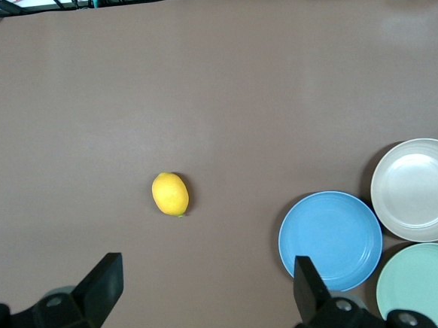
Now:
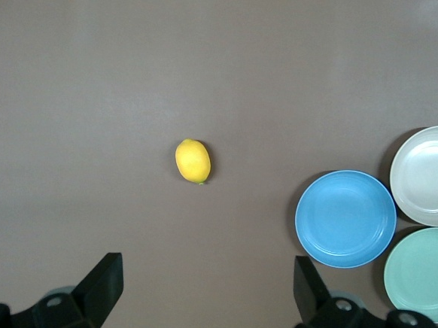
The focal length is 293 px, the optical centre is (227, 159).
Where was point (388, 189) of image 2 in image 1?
[371, 207]
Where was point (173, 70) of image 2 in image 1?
[145, 105]
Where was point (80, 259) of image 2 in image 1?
hidden
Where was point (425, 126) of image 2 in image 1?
[401, 140]
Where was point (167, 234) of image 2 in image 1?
[151, 270]
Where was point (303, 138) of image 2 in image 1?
[280, 162]
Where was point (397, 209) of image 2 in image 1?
[382, 227]
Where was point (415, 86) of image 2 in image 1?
[386, 102]
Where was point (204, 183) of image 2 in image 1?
[183, 215]
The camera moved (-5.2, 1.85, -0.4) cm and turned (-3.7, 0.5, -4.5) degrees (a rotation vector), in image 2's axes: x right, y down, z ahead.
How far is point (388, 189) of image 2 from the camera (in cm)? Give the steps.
In image 1: (371, 207)
Lens distortion: small
Corrected for the turn = (371, 207) rotated by (3.7, -0.5, 4.5) degrees = (363, 198)
Parallax in x = 363 - 388 = -25 px
Pixels from centre = 363 - 227 = 136 px
Depth = (focal length * move right - pixels from centre * move ahead) / parallax = (293 * (-5.2) - 136 * (-0.4)) / (-25) = (-1523.6 - (-54.4)) / (-25) = -1469.2 / (-25) = 58.8 cm
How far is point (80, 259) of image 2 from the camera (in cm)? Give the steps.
In image 1: hidden, so can't triangulate
Depth ~ 62.7 cm
